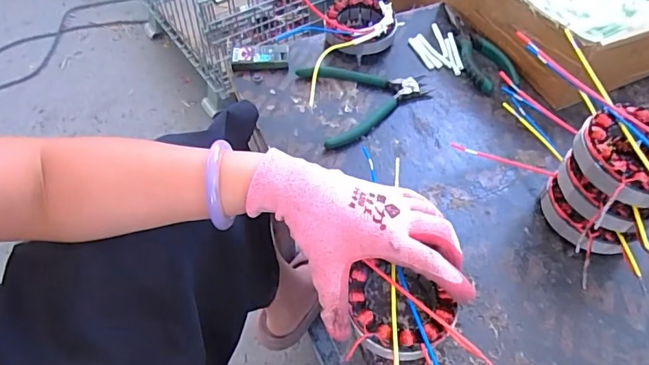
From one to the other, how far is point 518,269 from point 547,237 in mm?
46

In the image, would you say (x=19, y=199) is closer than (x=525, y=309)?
Yes

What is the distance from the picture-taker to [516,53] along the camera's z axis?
53.7 cm

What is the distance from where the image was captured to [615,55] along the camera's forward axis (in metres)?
0.473

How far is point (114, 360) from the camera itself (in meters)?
0.374

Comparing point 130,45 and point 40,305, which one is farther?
point 130,45

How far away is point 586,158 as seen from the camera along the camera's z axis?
36.2 centimetres

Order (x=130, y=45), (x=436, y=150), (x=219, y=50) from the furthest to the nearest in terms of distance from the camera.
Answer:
(x=130, y=45) → (x=219, y=50) → (x=436, y=150)

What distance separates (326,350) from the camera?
29.51 inches

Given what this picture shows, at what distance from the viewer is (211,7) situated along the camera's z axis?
1009mm

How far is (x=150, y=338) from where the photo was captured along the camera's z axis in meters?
0.389

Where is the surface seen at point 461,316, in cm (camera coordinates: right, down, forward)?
(11.1, 10.9, 37.6)

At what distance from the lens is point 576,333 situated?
14.56 inches

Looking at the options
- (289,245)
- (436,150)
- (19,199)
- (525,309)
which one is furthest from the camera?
(289,245)

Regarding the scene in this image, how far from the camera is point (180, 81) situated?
4.658 ft

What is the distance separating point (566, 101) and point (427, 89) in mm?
154

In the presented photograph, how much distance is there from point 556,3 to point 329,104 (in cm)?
27.3

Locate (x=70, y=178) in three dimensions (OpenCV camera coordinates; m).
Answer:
(-0.191, -0.003, 0.349)

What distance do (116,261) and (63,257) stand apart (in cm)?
4.1

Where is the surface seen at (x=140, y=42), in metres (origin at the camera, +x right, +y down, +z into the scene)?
(-0.607, -0.462, 1.531)

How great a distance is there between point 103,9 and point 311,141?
1470 mm

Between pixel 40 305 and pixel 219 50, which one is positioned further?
pixel 219 50
